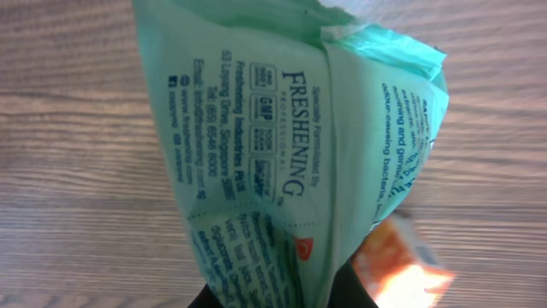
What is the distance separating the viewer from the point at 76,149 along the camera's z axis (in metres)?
0.18

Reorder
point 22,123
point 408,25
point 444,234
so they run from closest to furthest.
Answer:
point 408,25 < point 22,123 < point 444,234

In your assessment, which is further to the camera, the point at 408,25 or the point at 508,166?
the point at 508,166

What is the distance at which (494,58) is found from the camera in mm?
152

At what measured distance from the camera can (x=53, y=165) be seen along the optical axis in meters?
0.18

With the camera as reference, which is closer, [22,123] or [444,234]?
[22,123]

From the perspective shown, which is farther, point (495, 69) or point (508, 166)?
point (508, 166)

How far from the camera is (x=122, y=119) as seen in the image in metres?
0.17

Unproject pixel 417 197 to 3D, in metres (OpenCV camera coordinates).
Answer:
(0.095, 0.028, 0.184)

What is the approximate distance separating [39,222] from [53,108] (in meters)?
0.09

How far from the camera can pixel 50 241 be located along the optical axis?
20.5 cm

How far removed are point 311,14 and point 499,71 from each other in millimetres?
111

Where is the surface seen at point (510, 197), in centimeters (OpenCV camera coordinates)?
(15.7, 2.8, 18.3)

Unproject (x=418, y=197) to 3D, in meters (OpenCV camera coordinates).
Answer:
(0.096, 0.028, 0.184)

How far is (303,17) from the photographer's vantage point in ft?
0.48

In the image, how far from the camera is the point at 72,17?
15.1 centimetres

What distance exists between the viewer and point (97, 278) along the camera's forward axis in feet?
0.71

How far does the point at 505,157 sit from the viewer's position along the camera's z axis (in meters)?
0.17

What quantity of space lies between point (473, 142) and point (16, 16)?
0.27 metres

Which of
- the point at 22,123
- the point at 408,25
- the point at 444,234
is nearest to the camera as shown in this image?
the point at 408,25

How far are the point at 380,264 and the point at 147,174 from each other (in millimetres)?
157

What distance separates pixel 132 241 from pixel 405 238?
7.37 inches

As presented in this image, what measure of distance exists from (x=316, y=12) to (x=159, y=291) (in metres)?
0.23
